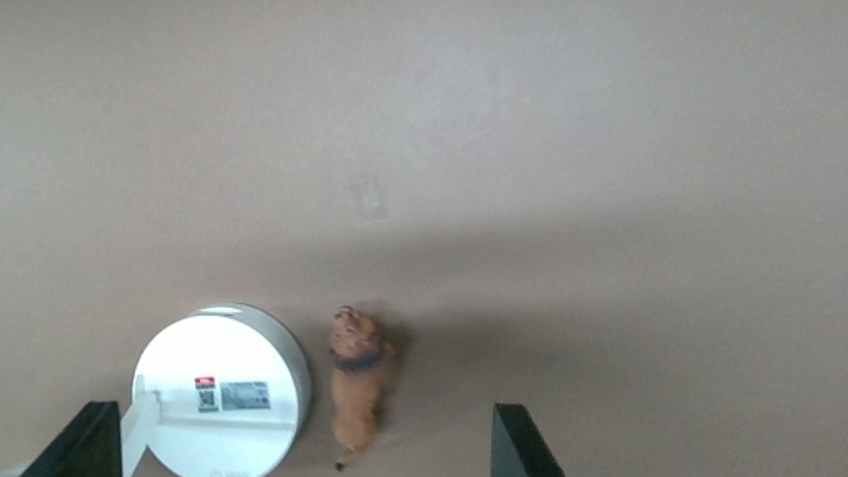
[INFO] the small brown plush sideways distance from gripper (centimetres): right by 1.9
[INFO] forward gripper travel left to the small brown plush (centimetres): 19.9
